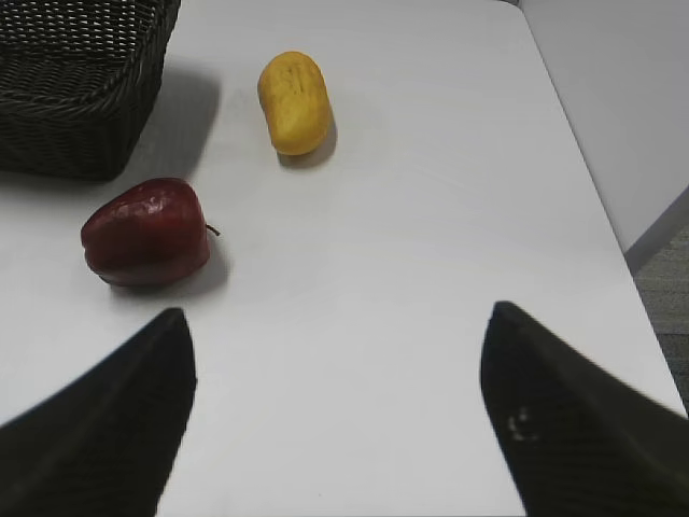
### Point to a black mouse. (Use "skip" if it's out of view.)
skip

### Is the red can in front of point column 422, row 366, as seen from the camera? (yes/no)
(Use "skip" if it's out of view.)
skip

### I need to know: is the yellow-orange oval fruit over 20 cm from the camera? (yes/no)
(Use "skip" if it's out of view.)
Yes.

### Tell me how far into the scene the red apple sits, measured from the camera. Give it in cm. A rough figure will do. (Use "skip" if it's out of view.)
33

